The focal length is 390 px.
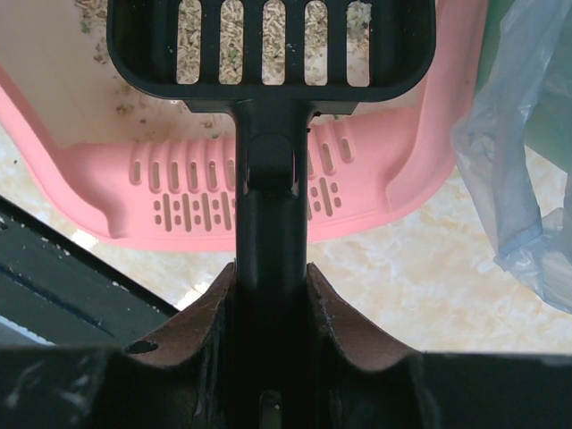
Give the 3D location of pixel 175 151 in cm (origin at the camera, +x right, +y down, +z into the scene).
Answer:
(-7.0, -4.0, 24.5)

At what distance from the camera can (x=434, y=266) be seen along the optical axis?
1.228 ft

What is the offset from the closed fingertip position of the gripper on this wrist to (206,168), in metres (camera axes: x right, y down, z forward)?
(-0.046, -0.050, 0.094)

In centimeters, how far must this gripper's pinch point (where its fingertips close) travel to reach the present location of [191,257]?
24.2

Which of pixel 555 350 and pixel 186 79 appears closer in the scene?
pixel 186 79

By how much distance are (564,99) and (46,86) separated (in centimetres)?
28.5

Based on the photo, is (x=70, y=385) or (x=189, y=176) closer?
(x=70, y=385)

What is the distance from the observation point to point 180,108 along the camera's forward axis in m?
0.31

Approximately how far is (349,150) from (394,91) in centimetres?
11.9

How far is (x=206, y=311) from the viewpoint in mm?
96

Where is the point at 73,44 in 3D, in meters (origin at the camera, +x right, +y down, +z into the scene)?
(-0.155, -0.125, 0.281)

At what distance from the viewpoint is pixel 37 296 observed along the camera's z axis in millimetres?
390

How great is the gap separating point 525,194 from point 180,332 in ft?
0.47

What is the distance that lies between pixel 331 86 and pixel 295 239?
47 millimetres

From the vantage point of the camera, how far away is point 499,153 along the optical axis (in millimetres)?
143

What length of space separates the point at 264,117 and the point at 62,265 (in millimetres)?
347

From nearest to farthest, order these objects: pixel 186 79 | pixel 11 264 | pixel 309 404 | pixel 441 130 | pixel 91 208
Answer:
1. pixel 309 404
2. pixel 186 79
3. pixel 441 130
4. pixel 91 208
5. pixel 11 264

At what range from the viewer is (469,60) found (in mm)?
193

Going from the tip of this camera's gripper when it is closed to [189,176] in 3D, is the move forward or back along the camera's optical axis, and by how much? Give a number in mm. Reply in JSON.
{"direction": "forward", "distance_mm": 96}

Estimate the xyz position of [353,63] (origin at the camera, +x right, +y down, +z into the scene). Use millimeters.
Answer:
(25, -57, 145)

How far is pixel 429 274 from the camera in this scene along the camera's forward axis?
37.9 centimetres

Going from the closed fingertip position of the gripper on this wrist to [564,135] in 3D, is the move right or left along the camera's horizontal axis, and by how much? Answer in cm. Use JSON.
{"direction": "right", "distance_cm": 8.8}

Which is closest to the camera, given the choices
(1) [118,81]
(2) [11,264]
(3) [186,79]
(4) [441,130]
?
(3) [186,79]

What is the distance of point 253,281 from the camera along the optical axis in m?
0.12

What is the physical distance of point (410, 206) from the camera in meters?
0.24

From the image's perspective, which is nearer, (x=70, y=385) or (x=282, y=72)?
(x=70, y=385)

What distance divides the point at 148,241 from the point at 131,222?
19mm
